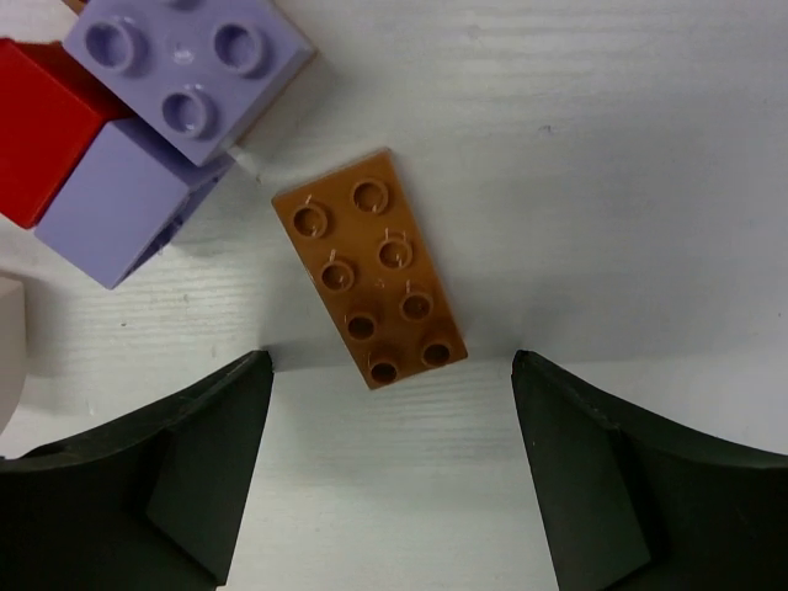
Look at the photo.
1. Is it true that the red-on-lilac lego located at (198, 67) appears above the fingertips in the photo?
yes
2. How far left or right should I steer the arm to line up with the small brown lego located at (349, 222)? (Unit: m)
0.010 m to the left
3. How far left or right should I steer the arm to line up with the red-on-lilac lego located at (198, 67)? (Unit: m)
0.035 m to the left
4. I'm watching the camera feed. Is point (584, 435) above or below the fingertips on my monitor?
below
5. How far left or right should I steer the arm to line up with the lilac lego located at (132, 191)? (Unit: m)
0.051 m to the left
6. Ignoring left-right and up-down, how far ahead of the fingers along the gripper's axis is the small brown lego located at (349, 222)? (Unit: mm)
11 mm
